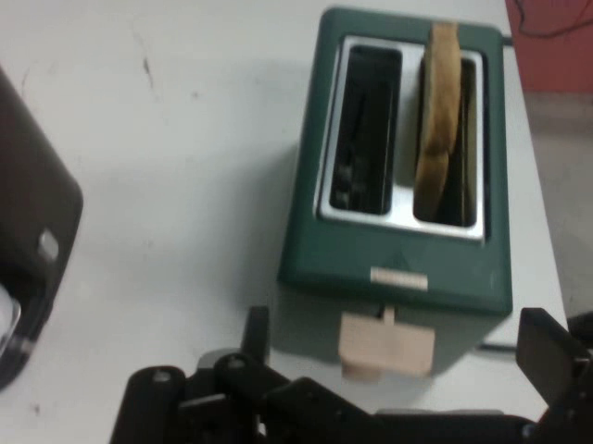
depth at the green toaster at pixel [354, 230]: 31.1 centimeters
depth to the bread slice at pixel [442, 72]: 29.9 centimeters
